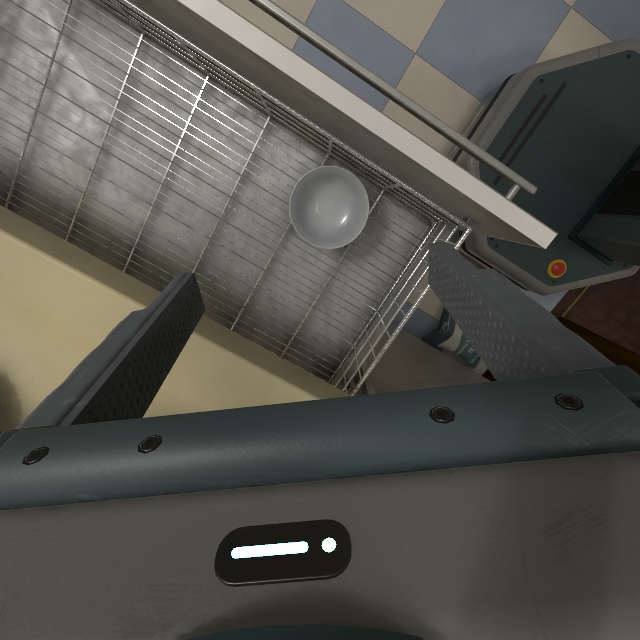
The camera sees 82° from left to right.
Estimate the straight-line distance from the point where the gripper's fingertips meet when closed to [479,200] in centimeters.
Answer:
23.9

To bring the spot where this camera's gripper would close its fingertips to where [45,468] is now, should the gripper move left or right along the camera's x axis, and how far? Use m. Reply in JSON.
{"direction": "left", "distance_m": 0.050}

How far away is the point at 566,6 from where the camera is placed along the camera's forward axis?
0.990 metres

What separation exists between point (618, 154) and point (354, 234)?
0.777m

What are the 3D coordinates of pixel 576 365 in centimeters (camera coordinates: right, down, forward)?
(6.6, 1.2, 9.5)

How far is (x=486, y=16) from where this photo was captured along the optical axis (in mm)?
999

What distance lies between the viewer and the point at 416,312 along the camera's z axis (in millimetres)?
1261

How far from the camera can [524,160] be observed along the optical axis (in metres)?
0.871

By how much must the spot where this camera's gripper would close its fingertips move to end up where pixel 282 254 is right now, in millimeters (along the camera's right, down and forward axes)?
(-58, -85, 402)

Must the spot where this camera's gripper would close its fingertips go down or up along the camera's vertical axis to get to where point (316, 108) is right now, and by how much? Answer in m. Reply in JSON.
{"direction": "up", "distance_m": 0.200}

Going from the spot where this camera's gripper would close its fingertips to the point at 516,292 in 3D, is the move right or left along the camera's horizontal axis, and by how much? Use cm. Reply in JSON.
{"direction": "right", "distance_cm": 7.6}

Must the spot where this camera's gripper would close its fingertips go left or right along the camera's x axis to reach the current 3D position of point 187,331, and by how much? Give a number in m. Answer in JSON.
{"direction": "left", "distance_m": 0.062}

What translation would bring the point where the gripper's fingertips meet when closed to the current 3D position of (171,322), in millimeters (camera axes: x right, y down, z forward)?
(-64, 25, -38)

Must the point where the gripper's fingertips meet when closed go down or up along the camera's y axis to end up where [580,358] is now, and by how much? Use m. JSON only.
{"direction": "down", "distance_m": 0.034}

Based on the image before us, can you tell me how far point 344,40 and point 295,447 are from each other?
1.244 metres

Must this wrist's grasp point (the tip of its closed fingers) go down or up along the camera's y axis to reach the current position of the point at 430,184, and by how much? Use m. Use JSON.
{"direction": "up", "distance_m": 0.127}

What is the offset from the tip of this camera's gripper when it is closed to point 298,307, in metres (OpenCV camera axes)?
(-0.034, 0.001, 0.446)

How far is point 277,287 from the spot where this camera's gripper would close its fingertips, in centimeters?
44.2

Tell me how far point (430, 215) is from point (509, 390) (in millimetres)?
559

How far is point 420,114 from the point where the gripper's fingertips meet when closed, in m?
0.254
